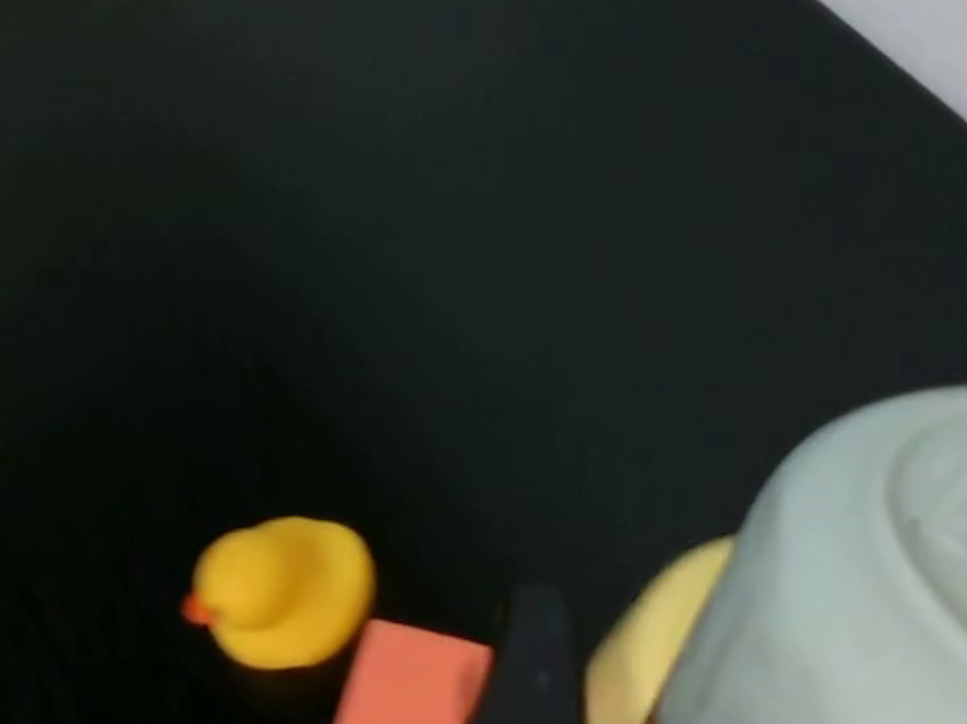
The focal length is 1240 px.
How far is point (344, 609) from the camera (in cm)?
36.3
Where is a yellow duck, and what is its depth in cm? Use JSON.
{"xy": [299, 587], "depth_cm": 36.2}
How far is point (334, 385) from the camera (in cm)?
41.7
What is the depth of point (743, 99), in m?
0.488
